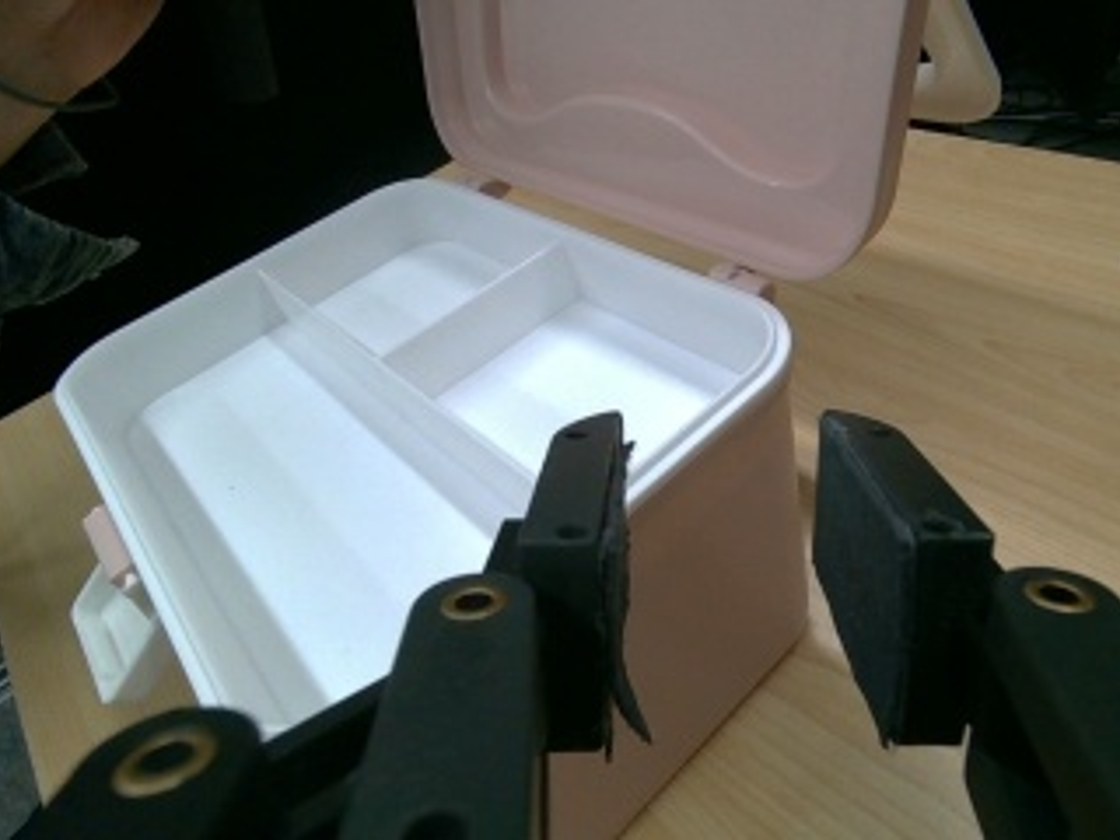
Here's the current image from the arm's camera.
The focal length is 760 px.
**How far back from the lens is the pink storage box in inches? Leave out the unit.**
9.9

